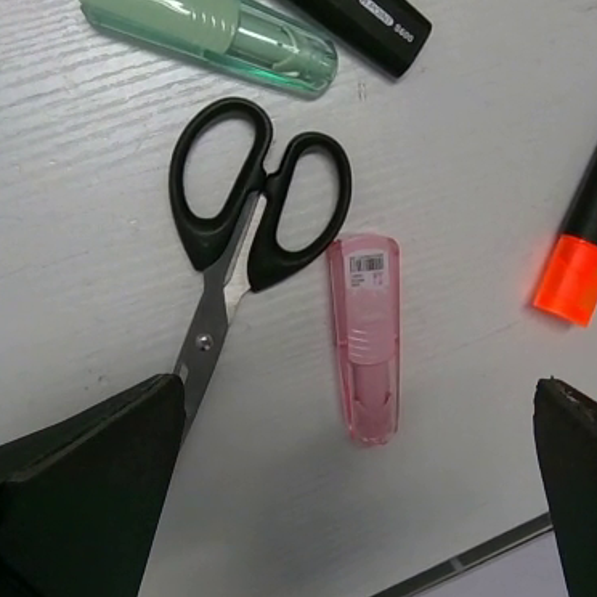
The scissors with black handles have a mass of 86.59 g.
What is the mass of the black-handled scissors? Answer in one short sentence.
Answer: The black-handled scissors have a mass of 86.59 g.
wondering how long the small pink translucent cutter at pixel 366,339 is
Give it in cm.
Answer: It's 8.5 cm long.
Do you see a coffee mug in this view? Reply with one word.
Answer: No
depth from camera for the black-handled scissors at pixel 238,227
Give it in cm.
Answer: Roughly 22.6 cm.
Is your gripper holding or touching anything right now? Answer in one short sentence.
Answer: My gripper doesn't appear to be holding anything, as its fingers are open.
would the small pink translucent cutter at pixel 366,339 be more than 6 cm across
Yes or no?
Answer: no
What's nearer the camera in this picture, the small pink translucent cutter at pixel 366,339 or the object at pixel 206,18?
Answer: The object at pixel 206,18 is nearer the lens.
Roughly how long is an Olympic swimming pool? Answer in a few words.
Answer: About 50 metres
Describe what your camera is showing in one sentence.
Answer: A pale, wood-grained surface holds black-handled scissors, a translucent pink item with a barcode sticker, a similar green item, a black object with white print, and a black object with a bright orange end, with dark gripper fingers at the lower edges.
